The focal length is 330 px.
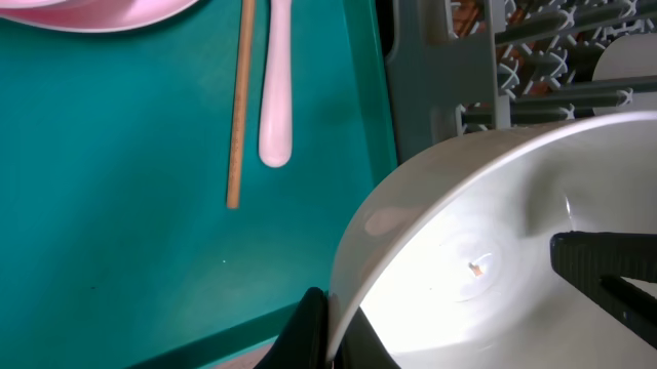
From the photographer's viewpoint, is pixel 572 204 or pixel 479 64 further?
pixel 479 64

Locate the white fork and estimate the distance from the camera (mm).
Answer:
(274,92), 210 mm

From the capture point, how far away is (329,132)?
0.238m

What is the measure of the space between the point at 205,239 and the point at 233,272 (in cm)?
3.1

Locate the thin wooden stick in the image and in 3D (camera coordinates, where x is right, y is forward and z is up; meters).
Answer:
(238,103), at (-0.057, 0.208, 0.052)

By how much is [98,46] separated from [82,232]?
10.7cm

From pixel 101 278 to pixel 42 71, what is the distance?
122 mm

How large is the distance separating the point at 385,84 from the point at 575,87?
17.9 cm

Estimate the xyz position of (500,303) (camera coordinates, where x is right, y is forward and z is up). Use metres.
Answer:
(0.065, 0.127, -0.045)

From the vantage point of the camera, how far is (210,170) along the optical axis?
21.4 centimetres

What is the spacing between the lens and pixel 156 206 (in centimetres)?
20.7

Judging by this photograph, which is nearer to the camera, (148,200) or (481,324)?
(481,324)

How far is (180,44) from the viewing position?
195 mm

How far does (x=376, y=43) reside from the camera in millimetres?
226

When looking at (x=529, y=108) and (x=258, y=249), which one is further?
(x=529, y=108)

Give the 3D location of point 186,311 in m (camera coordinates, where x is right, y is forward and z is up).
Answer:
(-0.097, 0.225, -0.085)

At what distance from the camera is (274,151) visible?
0.219m

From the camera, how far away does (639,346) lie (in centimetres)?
11.1

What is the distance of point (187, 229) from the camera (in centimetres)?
21.5
